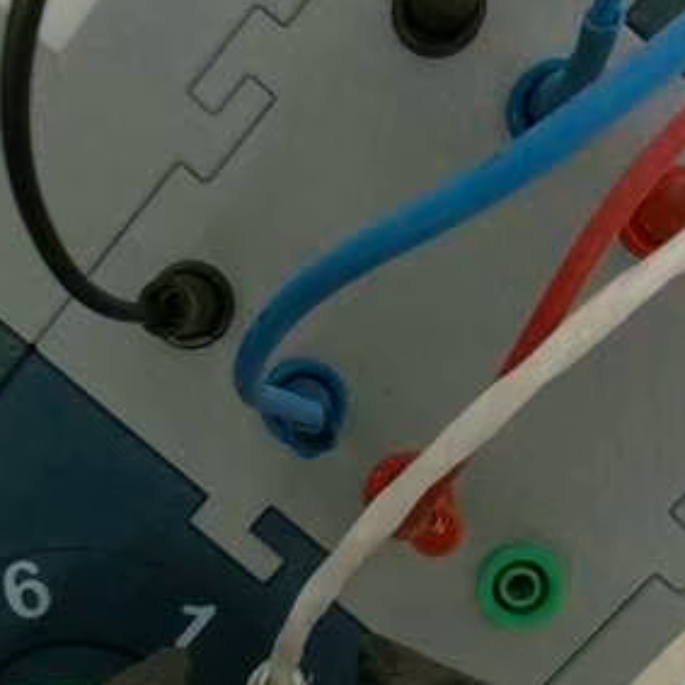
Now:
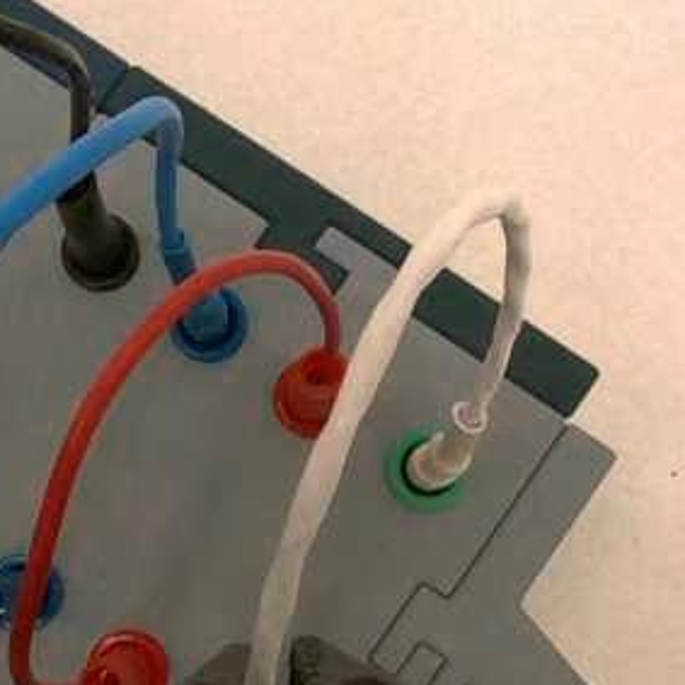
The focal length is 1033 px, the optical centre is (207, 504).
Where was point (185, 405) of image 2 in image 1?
[510, 205]
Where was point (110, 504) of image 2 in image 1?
[408, 312]
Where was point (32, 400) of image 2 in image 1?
[333, 181]
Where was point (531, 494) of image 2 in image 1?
out of view
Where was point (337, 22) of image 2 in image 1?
out of view
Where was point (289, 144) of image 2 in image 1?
out of view
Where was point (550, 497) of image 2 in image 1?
out of view
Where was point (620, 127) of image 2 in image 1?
out of view
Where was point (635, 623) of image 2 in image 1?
out of view
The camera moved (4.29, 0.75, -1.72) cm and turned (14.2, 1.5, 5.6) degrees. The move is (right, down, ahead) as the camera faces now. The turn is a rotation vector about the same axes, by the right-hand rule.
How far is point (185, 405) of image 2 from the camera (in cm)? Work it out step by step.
In image 1: (510, 205)
Lens distortion: small
Without the rotation = (510, 205) rotated by (-14.2, -1.5, -5.6) degrees = (452, 445)
Disparity in x = 452 - 185 = 267 px
Pixels from centre = 452 - 207 = 245 px
Depth = (focal length × move right - pixels from centre × move ahead) / disparity = (1033 × 4.29 - 245 × (-1.72)) / 267 = (4431.57 - (-421.4)) / 267 = 4852.97 / 267 = 18.2 cm
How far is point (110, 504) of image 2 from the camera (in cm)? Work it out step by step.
In image 1: (408, 312)
Lens distortion: small
Without the rotation = (408, 312) rotated by (-14.2, -1.5, -5.6) degrees = (370, 553)
Disparity in x = 370 - 110 = 260 px
Pixels from centre = 370 - 207 = 163 px
Depth = (focal length × move right - pixels from centre × move ahead) / disparity = (1033 × 4.29 - 163 × (-1.72)) / 260 = (4431.57 - (-280.36)) / 260 = 4711.93 / 260 = 18.1 cm
